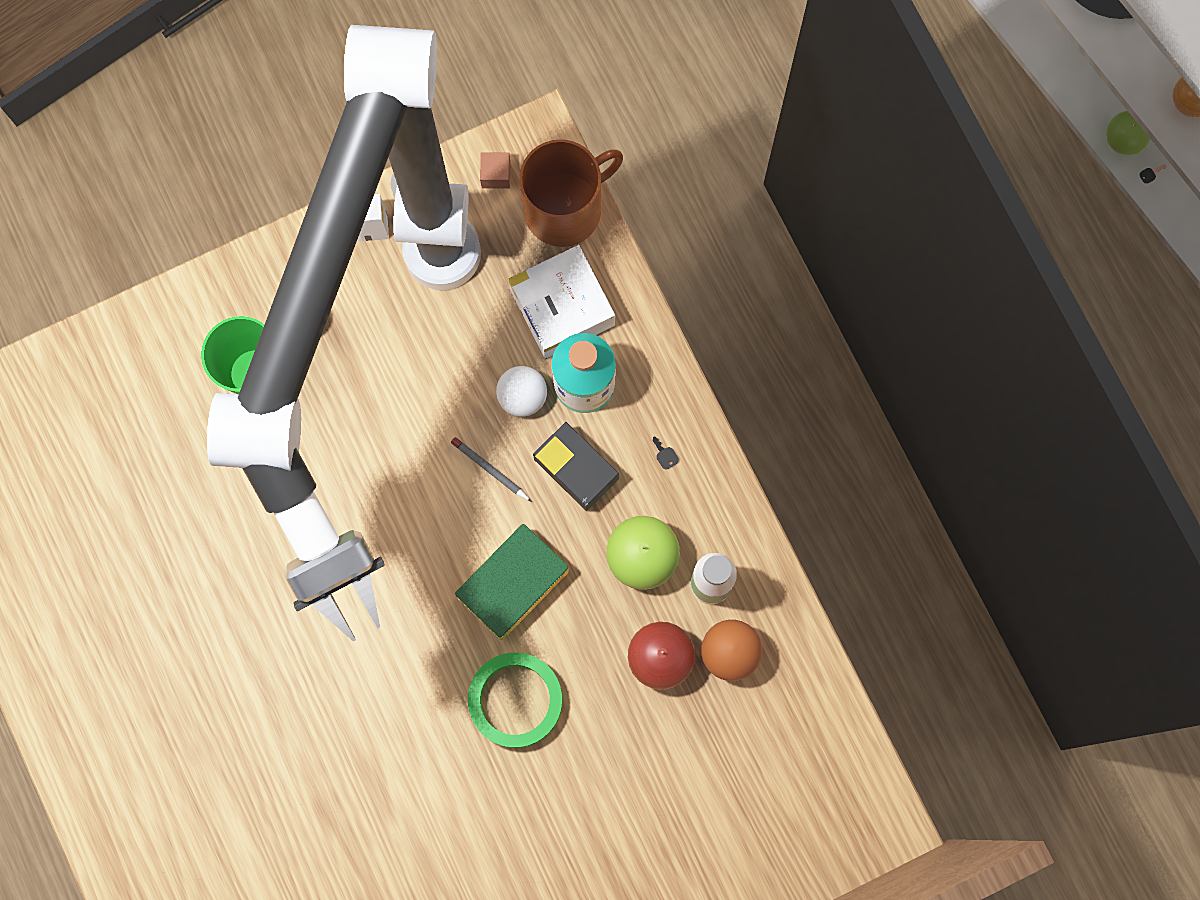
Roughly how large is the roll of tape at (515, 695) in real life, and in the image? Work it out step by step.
Actual size ≈ 10.3 cm
Endpoints: (515, 652), (515, 747)
Size in pixels = 747 - 652 = 95 px
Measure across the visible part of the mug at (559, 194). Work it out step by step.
Actual size ≈ 11.8 cm
Endpoints: (542, 240), (579, 144)
Size in pixels = sqrt((579 - 542)^2 + (240 - 144)^2) = 103 px
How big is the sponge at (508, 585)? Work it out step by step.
Actual size ≈ 10.9 cm
Endpoints: (477, 617), (547, 546)
Size in pixels = sqrt((547 - 477)^2 + (617 - 546)^2) = 100 px
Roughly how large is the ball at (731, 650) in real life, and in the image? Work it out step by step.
Actual size ≈ 6.4 cm
Endpoints: (731, 620), (731, 680)
Size in pixels = 680 - 620 = 60 px
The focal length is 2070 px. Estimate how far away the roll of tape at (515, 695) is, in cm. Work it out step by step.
Distance from the camera = focal length * actual size / size in pixels = 2070 * 10.3 / 95 = 224.4 cm
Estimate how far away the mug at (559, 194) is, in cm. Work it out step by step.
Distance from the camera = focal length * actual size / size in pixels = 2070 * 11.8 / 103 = 237.1 cm
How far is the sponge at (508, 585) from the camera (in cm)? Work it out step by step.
Distance from the camera = focal length * actual size / size in pixels = 2070 * 10.9 / 100 = 225.6 cm
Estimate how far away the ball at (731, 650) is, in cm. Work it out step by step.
Distance from the camera = focal length * actual size / size in pixels = 2070 * 6.4 / 60 = 220.8 cm
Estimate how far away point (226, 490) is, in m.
2.321
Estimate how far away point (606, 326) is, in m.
2.337
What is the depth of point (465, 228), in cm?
223.2
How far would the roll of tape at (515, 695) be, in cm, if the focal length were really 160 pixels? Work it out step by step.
Distance from the camera = focal length * actual size / size in pixels = 160 * 10.3 / 95 = 17.3 cm
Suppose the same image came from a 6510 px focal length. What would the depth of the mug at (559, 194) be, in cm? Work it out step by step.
Distance from the camera = focal length * actual size / size in pixels = 6510 * 11.8 / 103 = 745.8 cm
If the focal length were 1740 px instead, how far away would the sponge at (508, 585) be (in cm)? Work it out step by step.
Distance from the camera = focal length * actual size / size in pixels = 1740 * 10.9 / 100 = 189.7 cm
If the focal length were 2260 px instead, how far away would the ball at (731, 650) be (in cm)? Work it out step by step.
Distance from the camera = focal length * actual size / size in pixels = 2260 * 6.4 / 60 = 241.1 cm
